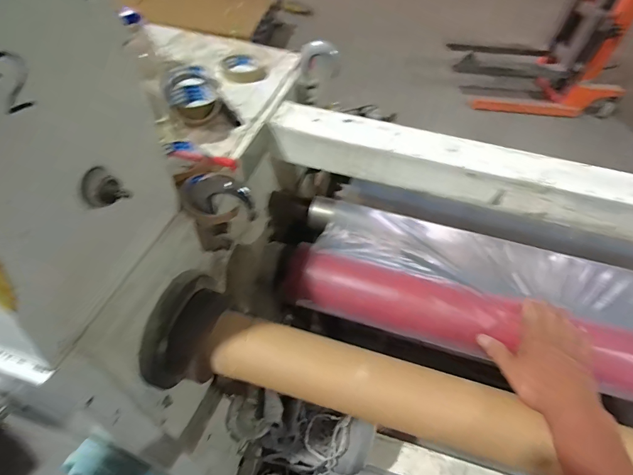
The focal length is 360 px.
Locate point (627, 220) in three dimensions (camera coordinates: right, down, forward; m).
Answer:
(0.502, -0.028, 0.586)

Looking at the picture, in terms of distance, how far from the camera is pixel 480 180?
0.603 meters

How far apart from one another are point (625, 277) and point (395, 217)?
1.414ft

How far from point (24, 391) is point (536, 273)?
84.6cm

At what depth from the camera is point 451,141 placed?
61.5 cm

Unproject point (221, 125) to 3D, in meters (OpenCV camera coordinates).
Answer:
(-0.164, -0.193, 0.630)

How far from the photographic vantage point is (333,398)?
1.386 feet

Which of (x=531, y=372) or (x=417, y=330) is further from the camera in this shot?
(x=417, y=330)

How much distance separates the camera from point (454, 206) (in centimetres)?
136.6

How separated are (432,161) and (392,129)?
0.304 ft

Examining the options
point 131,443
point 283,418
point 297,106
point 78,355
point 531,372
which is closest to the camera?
point 78,355

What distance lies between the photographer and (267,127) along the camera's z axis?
64.1cm

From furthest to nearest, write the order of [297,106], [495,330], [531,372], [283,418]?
[283,418]
[297,106]
[495,330]
[531,372]

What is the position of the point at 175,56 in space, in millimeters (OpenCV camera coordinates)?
(-309, -398, 798)

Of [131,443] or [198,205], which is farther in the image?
[131,443]

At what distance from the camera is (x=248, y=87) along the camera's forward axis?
2.300 feet

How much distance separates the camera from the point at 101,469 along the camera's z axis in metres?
0.580

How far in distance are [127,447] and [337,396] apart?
0.350 meters

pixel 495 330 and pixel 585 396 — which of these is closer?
pixel 585 396

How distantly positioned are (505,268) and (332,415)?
0.568m

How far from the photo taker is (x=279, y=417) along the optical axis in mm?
887

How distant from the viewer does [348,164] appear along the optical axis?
65.0 cm

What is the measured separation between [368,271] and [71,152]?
0.379 meters
